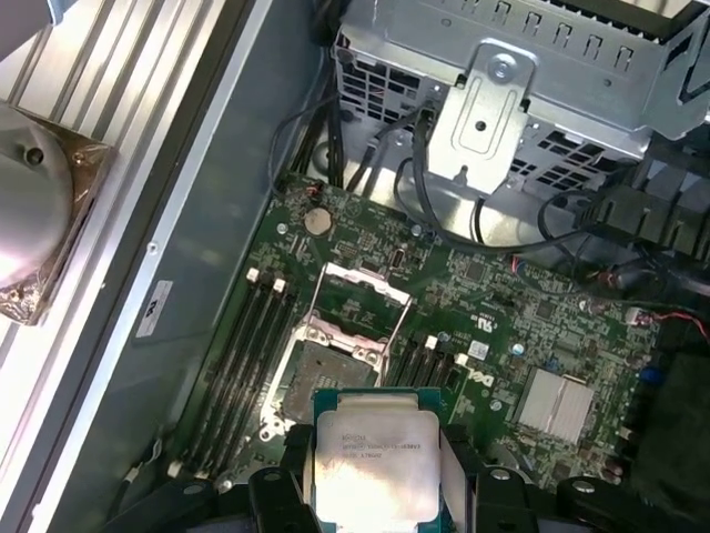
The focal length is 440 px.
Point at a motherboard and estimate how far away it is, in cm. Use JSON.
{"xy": [351, 299], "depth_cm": 32.7}
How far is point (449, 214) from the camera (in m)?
0.345
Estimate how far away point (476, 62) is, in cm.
25.4
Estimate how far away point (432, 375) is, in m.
0.317
